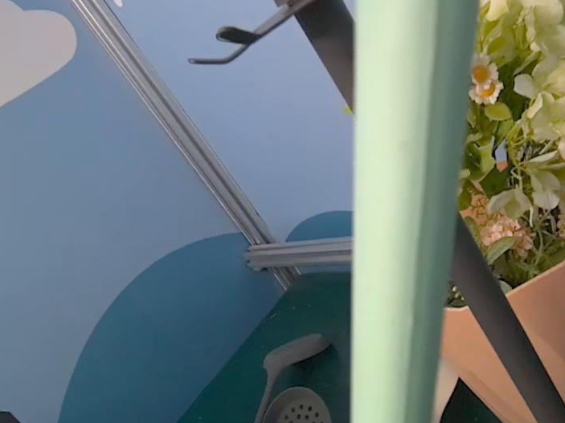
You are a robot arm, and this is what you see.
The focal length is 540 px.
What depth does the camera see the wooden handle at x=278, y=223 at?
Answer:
I don't see the wooden handle anywhere in the frame.
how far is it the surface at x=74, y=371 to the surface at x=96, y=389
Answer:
about 4.3 cm
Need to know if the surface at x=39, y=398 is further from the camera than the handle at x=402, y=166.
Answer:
yes
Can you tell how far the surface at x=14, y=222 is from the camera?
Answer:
about 86.1 cm
